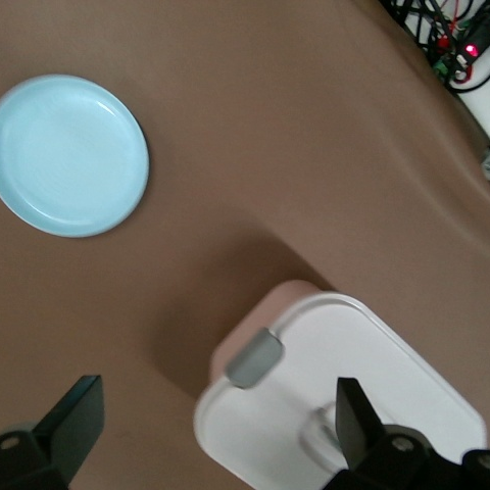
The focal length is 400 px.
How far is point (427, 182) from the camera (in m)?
0.551
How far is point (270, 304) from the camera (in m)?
0.499
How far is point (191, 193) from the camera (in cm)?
51.4
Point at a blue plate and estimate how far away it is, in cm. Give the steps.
Pixel: (64, 148)
Edge pixels: (11, 209), (120, 101)
Span in the image = sqrt((120 - 11)**2 + (209 - 101)**2) = 153 px
True span ~ 18.5 cm
Distance from the camera = focal length * true span / span in the image = 400 * 18.5 / 153 = 48.4 cm
